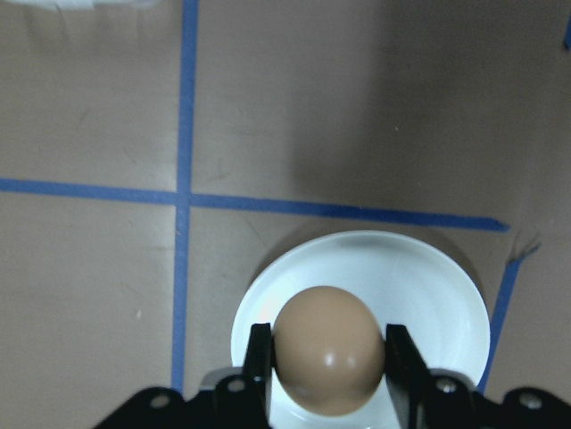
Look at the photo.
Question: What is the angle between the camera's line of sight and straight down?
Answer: 15°

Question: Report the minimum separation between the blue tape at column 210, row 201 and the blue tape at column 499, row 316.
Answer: 2.3cm

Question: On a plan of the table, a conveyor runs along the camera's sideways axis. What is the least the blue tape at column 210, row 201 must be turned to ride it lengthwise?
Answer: 4°

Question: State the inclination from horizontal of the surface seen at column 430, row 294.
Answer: 7°

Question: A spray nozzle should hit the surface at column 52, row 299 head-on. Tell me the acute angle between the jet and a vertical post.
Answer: 0°

